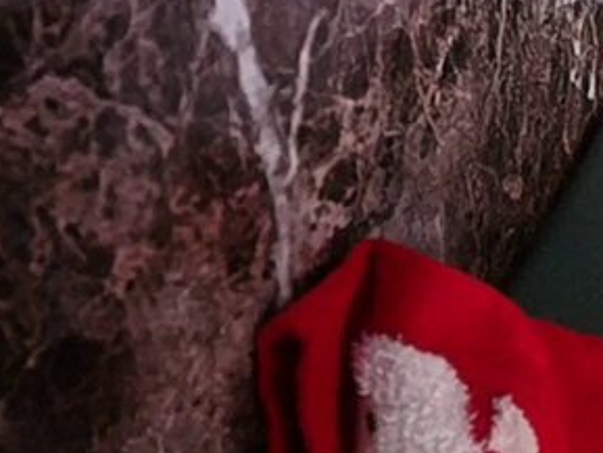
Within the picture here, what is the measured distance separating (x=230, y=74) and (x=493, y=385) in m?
0.062

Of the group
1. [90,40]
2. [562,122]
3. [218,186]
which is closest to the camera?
[90,40]

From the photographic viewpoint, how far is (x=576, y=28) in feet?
0.610

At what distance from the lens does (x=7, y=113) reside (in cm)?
7.5

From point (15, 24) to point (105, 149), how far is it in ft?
0.065

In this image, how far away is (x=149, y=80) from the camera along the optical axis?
0.288ft

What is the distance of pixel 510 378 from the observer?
0.110 metres

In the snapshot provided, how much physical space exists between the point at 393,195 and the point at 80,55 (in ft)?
0.234

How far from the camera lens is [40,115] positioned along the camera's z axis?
7.8 centimetres

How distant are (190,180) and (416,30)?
56 mm

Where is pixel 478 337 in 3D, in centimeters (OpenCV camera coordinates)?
(2.9, 1.7, 11.2)

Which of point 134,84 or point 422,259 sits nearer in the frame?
point 134,84

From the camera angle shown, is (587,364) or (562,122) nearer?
(587,364)

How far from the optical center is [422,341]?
111 millimetres

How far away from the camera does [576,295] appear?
0.544 feet

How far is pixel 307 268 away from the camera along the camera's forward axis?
12.1 cm

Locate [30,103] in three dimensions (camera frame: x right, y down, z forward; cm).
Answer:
(-3.0, -1.4, 7.6)

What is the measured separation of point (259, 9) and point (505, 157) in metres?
0.089

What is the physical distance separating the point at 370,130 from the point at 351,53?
15 mm

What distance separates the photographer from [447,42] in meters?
0.137

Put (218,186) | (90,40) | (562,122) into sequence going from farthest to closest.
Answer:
(562,122), (218,186), (90,40)

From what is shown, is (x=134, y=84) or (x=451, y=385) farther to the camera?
(x=451, y=385)

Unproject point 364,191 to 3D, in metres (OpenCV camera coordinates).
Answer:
(0.011, -0.006, 0.127)
